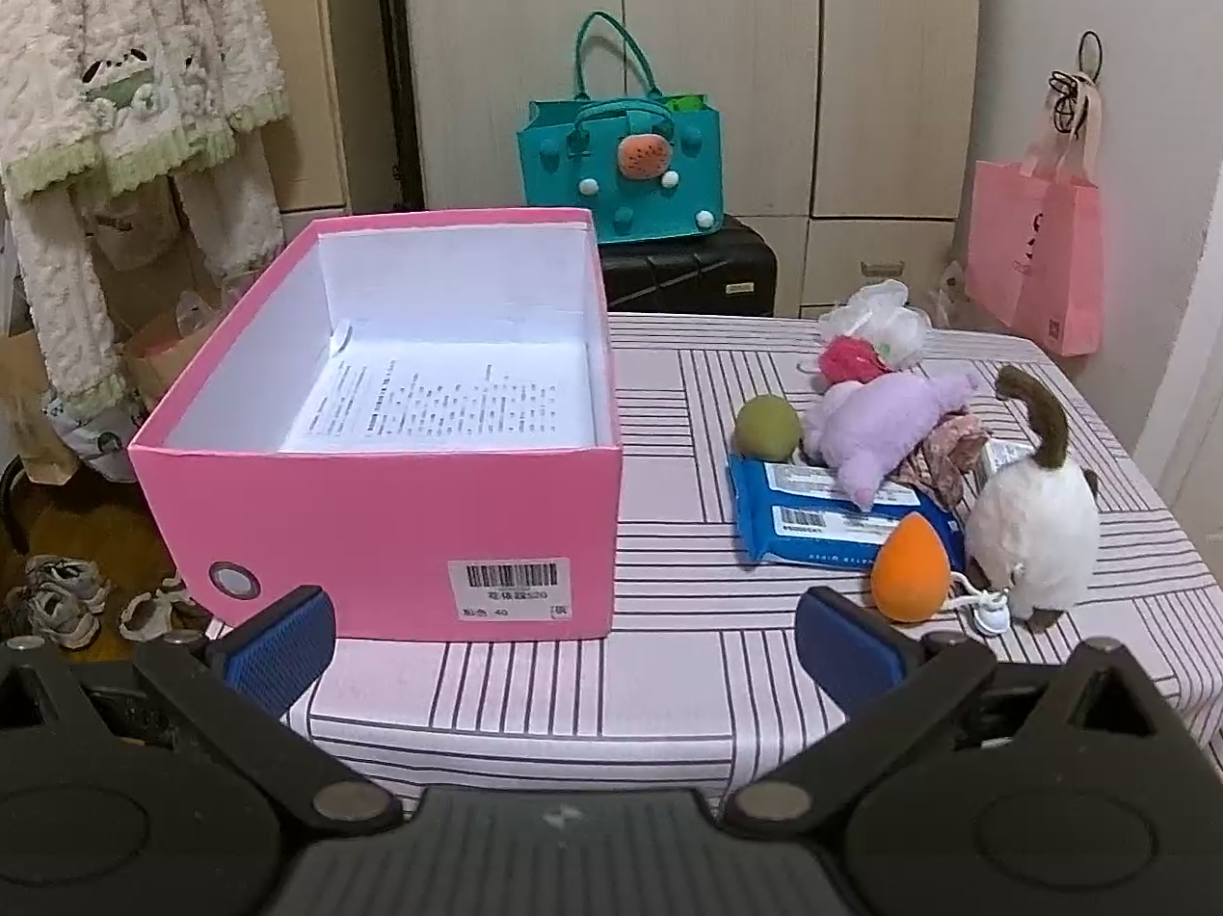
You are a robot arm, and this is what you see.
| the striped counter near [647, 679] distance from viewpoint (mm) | 300 |
